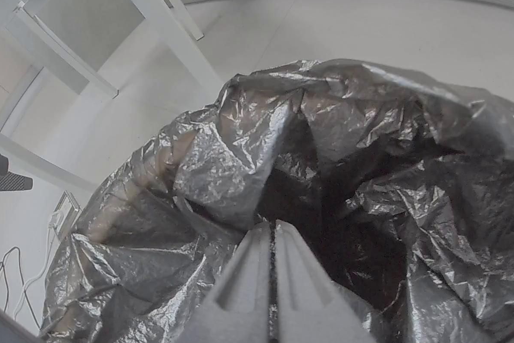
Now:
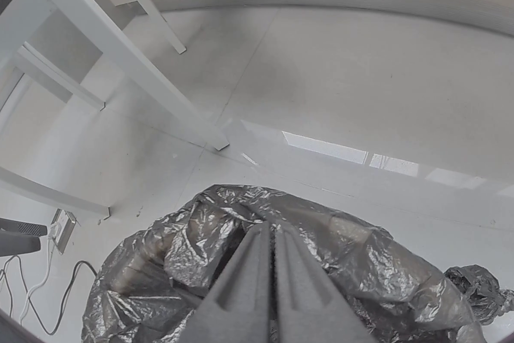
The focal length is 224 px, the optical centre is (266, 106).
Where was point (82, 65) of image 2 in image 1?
[100, 54]
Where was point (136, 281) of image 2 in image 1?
[120, 221]
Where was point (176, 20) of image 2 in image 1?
[194, 11]
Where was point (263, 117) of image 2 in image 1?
hidden
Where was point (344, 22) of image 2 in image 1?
[366, 3]
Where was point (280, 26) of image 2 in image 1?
[300, 10]
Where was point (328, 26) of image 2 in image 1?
[350, 7]
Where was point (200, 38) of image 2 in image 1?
[219, 24]
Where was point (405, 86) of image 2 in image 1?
[434, 59]
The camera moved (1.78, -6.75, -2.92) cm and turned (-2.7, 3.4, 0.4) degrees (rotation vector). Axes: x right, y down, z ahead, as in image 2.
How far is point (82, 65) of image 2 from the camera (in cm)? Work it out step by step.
In image 1: (100, 54)
Lens distortion: too large to triangulate
Estimated depth ≈ 78.6 cm
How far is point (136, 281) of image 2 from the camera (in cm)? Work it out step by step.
In image 1: (120, 221)
Lens distortion: too large to triangulate
Estimated depth ≈ 10.7 cm
